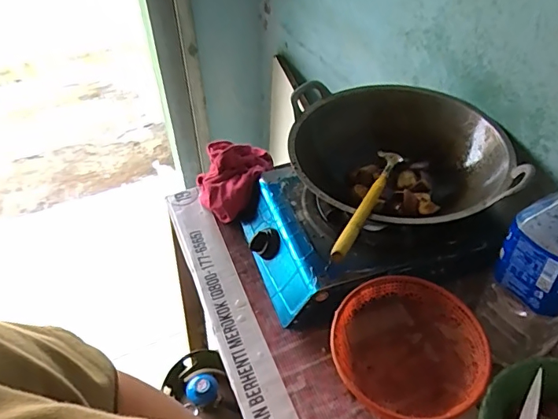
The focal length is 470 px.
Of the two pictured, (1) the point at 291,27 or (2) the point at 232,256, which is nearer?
(2) the point at 232,256

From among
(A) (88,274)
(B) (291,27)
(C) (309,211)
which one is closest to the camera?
(C) (309,211)

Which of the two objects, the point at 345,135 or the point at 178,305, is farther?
the point at 178,305

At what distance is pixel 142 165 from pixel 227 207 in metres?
1.443

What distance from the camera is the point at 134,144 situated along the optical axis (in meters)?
2.249

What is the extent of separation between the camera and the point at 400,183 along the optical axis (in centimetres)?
73.4

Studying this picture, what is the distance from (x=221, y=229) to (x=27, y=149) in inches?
72.53

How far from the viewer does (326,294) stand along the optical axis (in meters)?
0.663

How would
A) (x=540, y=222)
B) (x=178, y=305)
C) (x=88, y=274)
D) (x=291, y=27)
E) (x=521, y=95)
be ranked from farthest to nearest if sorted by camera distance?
1. (x=178, y=305)
2. (x=88, y=274)
3. (x=291, y=27)
4. (x=521, y=95)
5. (x=540, y=222)

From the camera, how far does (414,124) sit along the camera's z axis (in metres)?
0.773

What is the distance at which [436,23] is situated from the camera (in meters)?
0.770

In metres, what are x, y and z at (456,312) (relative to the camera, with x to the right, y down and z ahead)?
(0.229, 0.133, 0.604)

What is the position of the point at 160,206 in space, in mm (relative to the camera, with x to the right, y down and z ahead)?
(-528, -12, 2098)

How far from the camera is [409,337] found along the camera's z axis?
683 mm

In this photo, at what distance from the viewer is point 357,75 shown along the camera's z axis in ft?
3.376

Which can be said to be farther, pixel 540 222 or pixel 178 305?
pixel 178 305

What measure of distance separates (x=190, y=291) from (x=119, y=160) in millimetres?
1237

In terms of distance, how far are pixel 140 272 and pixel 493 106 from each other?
1.914 metres

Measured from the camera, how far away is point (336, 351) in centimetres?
57.7

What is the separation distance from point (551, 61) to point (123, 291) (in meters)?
2.101

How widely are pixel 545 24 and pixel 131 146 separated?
6.441ft

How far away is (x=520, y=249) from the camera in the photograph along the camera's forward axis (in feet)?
1.780

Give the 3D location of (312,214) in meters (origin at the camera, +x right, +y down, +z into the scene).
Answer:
(0.055, 0.008, 0.761)
